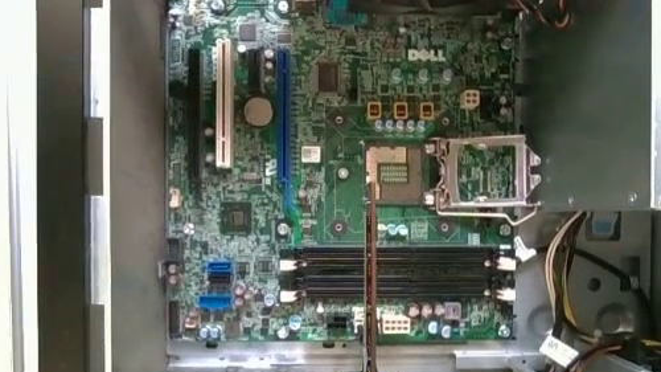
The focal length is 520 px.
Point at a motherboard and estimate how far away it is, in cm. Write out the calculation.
Location: (304, 102)
Opposite edges: (167, 159), (518, 159)
Apparent size = 518 - 167 = 351 px
Actual size: about 24.4 cm
Distance from the camera = focal length * actual size / apparent size = 520 * 24.4 / 351 = 36.1 cm
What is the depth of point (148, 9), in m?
0.34
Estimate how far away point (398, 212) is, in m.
0.37
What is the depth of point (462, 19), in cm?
36.6
